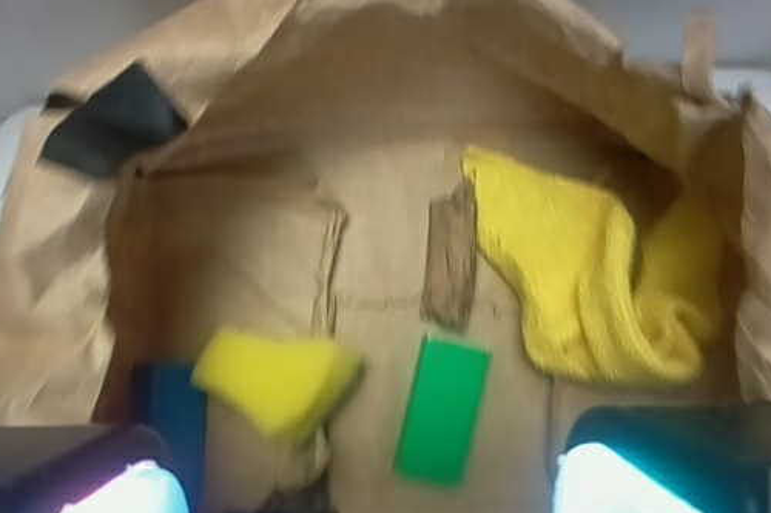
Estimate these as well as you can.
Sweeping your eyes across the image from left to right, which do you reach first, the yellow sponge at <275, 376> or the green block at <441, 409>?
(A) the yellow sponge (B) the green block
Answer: A
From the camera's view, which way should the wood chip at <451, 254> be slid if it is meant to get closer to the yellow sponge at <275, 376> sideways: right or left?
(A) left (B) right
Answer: A
